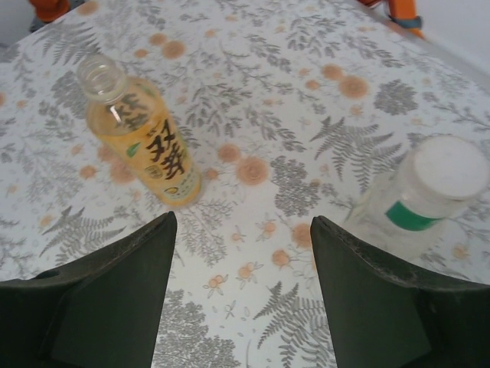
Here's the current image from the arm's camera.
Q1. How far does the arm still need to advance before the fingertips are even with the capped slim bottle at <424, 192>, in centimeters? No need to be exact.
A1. 2 centimeters.

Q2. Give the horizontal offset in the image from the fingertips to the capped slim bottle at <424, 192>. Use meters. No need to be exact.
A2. 0.10 meters right.

